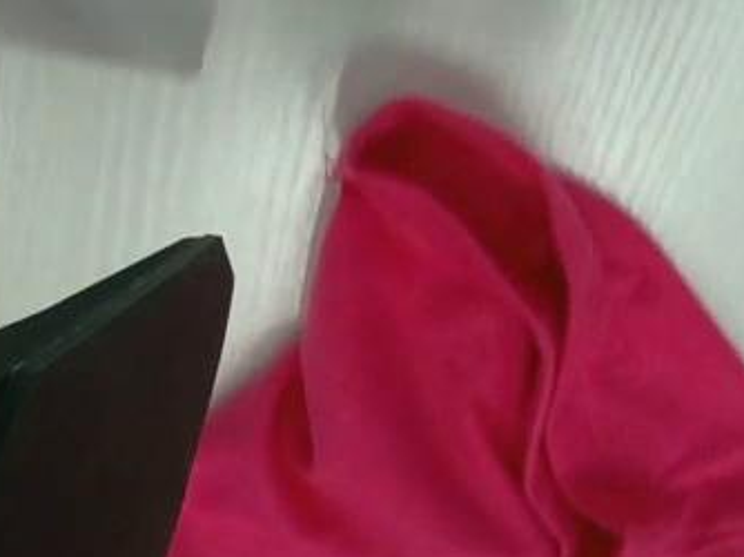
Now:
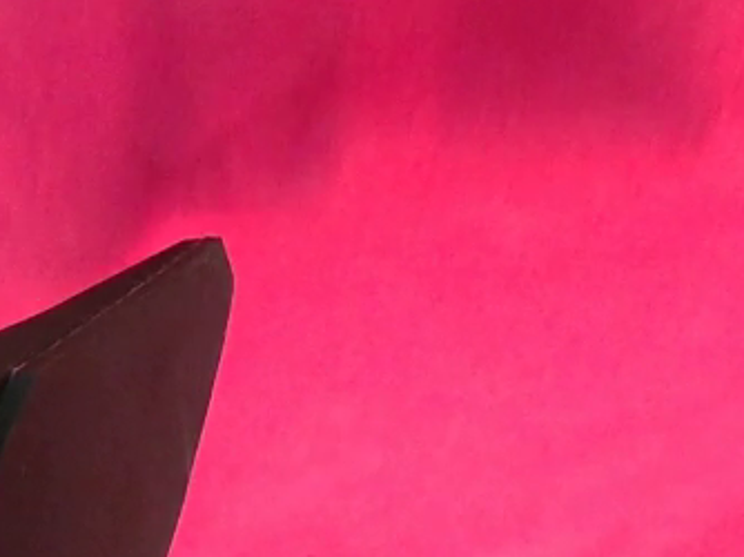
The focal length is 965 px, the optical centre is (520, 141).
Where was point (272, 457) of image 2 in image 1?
out of view
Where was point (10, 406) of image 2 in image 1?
on the gripper
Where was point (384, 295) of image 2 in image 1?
out of view
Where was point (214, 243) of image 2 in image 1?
on the gripper
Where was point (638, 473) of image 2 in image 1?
out of view
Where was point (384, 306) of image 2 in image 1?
out of view
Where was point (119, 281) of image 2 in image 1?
on the gripper
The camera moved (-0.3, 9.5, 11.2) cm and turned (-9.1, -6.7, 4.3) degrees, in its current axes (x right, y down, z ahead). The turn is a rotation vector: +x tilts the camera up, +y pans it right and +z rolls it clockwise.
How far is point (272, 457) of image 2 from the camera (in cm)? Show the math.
In image 1: out of view, so can't triangulate
Depth by eye ≈ 19.6 cm
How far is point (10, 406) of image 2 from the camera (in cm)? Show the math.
In image 1: it moves with the camera, so can't triangulate
Depth by eye ≈ 8.6 cm
